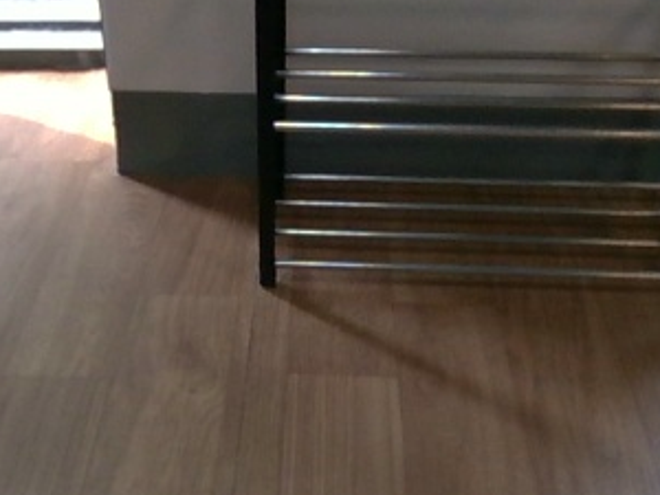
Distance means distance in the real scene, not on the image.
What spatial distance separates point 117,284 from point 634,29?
0.68 metres

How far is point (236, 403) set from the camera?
2.611ft

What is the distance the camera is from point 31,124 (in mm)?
1264

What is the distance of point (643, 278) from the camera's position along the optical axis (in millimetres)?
958

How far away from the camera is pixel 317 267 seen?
0.94m

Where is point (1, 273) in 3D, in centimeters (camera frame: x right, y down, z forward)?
(-36.4, 2.9, 94.6)

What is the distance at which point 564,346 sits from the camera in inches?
34.36

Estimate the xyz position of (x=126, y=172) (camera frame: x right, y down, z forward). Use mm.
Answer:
(-272, -100, 1150)

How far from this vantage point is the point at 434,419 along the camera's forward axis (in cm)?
79.0

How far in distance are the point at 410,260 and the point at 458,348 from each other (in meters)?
0.15

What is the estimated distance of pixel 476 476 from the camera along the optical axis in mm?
739

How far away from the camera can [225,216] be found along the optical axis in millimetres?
1058

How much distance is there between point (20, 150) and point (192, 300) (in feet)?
1.43

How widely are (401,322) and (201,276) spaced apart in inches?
8.82

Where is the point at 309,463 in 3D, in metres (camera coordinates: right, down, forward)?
(-0.019, 0.181, 0.743)

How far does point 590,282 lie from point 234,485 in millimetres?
458

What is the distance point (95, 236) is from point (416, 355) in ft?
1.34

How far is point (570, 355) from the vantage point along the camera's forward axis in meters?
0.86
